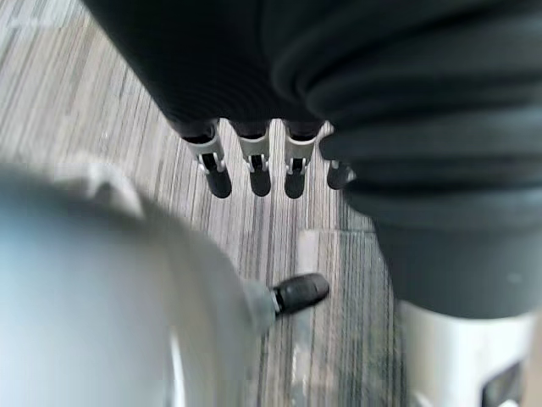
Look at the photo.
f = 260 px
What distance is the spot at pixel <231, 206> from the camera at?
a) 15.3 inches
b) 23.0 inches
b

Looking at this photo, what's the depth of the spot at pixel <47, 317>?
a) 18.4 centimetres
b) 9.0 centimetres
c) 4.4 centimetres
b

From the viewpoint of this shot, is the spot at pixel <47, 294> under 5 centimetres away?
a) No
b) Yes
a

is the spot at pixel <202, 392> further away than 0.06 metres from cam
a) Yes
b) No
a

